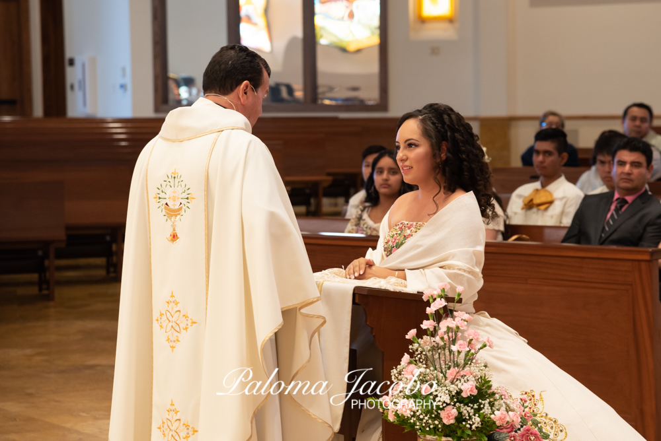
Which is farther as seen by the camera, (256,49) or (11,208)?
(256,49)

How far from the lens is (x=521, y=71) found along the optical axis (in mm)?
11016

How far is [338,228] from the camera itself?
184 inches

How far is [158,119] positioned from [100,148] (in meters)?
0.97

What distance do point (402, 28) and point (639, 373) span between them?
29.4 ft

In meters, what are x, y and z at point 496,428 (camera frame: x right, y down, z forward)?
(0.44, 0.55, 1.86)

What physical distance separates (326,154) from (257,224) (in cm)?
778

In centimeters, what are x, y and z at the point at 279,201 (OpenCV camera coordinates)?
(-15, -6, 211)

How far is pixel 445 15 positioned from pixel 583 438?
9.65 metres

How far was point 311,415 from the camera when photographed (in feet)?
7.24

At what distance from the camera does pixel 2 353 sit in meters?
4.54

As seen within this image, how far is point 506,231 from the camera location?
13.9 ft

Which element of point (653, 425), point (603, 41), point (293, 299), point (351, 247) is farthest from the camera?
point (603, 41)

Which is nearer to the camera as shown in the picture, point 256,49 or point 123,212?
point 123,212

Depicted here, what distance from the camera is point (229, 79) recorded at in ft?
7.29

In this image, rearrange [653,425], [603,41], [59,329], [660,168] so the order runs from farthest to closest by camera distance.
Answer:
[603,41], [660,168], [59,329], [653,425]

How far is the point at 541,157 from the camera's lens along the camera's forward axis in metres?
4.93

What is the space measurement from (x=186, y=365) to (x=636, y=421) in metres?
1.91

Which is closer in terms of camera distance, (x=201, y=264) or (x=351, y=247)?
(x=201, y=264)

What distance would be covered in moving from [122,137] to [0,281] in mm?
1908

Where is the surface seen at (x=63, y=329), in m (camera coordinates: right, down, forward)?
(-1.95, 0.80, 5.12)

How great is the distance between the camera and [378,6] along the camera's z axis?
1109 centimetres

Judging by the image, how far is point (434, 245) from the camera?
7.85 ft
